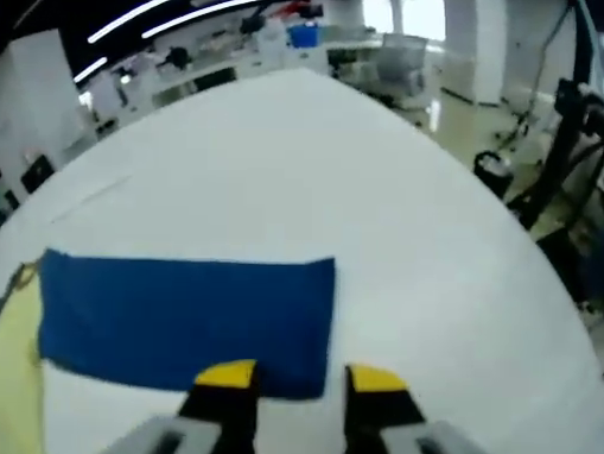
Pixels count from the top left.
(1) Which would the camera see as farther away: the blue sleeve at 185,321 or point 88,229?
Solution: Point 88,229.
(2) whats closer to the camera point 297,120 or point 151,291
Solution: Point 151,291 is closer to the camera.
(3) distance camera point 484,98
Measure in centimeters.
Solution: About 256.5 centimetres.
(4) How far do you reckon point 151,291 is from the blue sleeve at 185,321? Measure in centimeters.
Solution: It's about 5.1 centimetres.
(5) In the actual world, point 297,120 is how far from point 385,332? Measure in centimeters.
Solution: About 34.2 centimetres apart.
